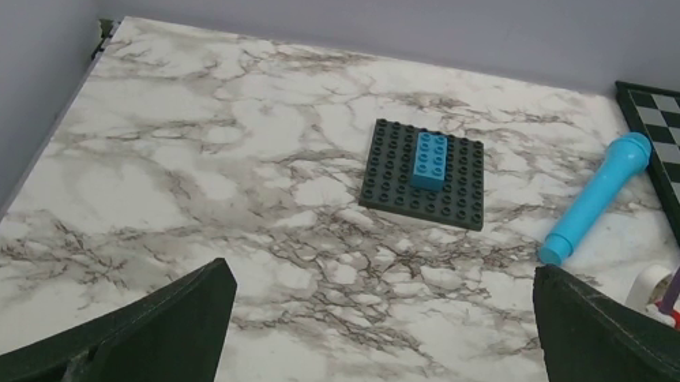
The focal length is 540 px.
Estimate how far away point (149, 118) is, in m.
0.556
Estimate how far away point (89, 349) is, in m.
0.086
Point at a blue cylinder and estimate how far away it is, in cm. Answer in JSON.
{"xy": [627, 156], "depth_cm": 61.1}
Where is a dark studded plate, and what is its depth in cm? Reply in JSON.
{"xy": [455, 206], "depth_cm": 54.9}
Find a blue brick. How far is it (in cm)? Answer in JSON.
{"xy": [431, 156], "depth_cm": 55.9}
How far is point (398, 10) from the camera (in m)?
0.671
